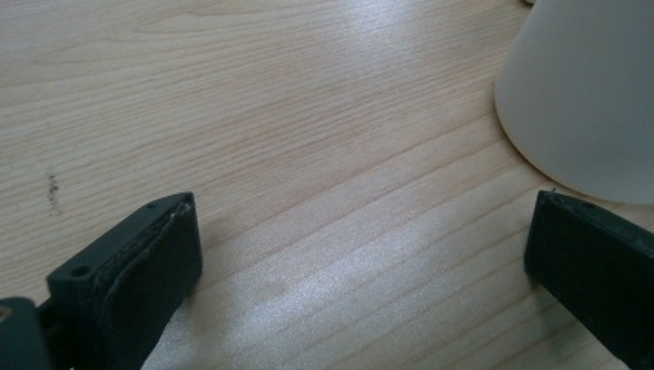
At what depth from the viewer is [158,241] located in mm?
68

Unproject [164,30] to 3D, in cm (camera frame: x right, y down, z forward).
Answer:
(-7.0, -6.6, 14.2)

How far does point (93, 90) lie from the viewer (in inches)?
5.03

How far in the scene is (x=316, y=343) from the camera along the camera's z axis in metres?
0.09

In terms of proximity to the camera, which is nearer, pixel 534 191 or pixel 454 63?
pixel 534 191

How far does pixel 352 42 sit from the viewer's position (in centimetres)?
14.1

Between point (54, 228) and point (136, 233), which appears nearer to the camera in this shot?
point (136, 233)

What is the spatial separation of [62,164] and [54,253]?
32mm

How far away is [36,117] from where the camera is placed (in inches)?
4.81

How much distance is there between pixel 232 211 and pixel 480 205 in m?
0.08

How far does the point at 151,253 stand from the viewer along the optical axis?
6.6 centimetres

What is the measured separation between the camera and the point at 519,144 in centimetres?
11.7

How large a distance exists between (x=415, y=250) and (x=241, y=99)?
0.274 feet

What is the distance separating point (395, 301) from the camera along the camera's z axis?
9.8 centimetres

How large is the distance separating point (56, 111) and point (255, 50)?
7.8 cm

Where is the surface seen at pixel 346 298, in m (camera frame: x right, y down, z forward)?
(0.006, 0.033, 0.099)

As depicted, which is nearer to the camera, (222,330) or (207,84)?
(222,330)
